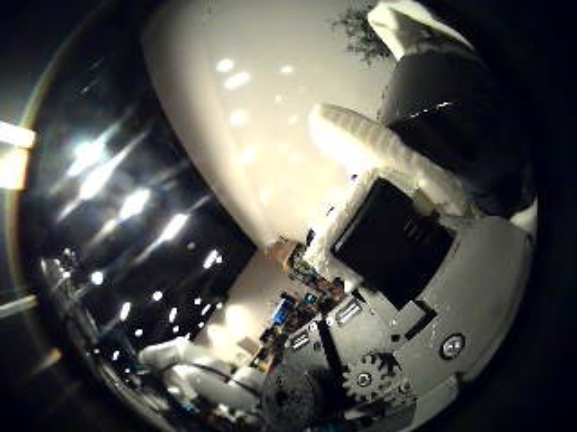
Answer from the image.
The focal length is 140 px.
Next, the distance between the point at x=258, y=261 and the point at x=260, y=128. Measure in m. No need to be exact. 6.6 m
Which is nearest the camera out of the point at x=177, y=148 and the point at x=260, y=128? the point at x=260, y=128
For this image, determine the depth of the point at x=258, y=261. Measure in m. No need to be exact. 6.6 m
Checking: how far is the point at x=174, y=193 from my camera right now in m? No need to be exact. 2.7 m
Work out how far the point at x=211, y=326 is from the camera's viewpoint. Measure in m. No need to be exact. 4.4 m
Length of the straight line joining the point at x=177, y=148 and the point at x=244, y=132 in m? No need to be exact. 2.7 m
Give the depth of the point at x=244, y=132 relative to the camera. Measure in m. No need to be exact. 1.1 m
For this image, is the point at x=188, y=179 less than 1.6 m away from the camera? no
